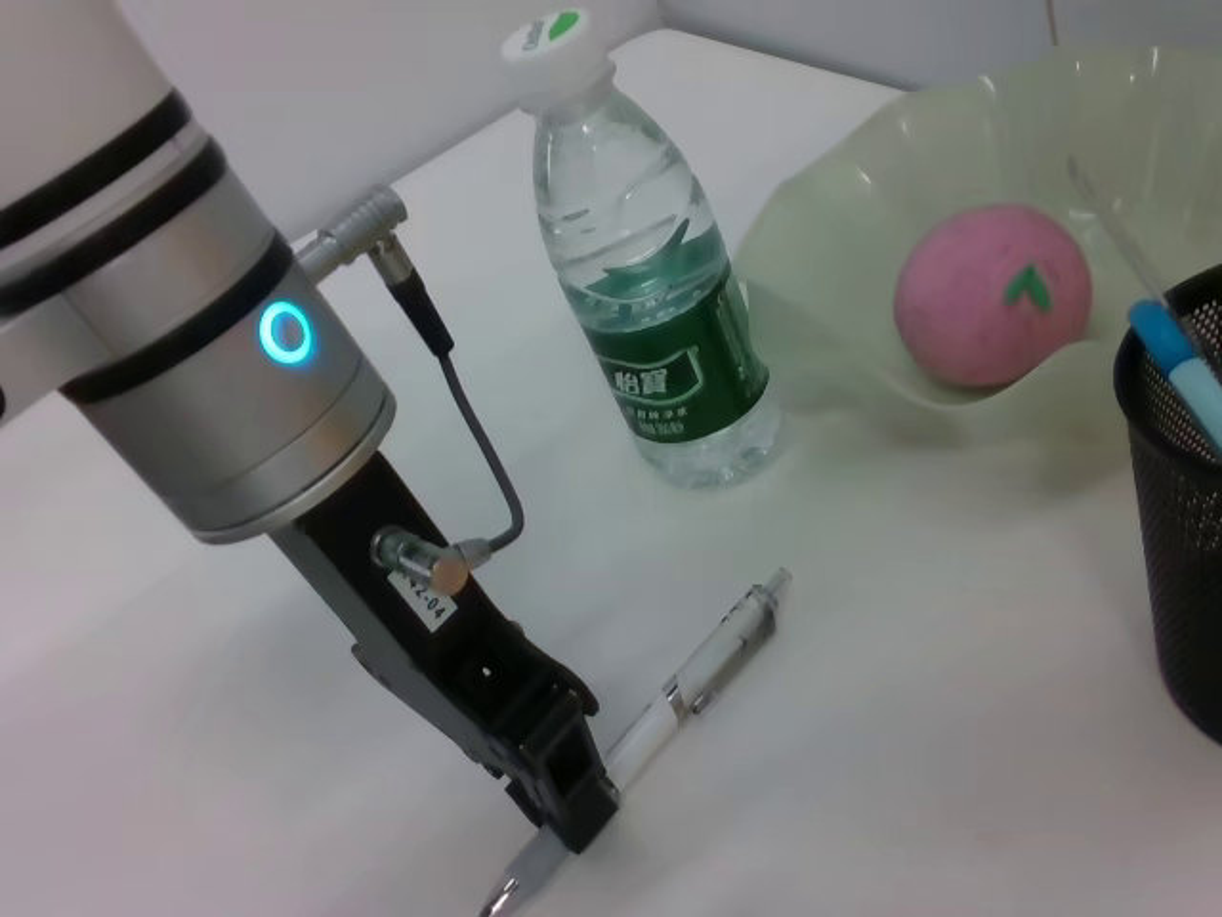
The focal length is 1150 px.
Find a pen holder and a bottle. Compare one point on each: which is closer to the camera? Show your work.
Pen holder: at (1177, 472), depth ≈ 25.0 cm
Bottle: at (634, 247), depth ≈ 38.3 cm
Depths: 25.0 < 38.3
Closer: pen holder
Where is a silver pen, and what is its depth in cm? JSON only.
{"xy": [749, 625], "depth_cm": 38.1}
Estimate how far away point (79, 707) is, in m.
0.494
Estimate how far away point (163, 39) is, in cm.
70.7
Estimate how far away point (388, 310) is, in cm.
66.7
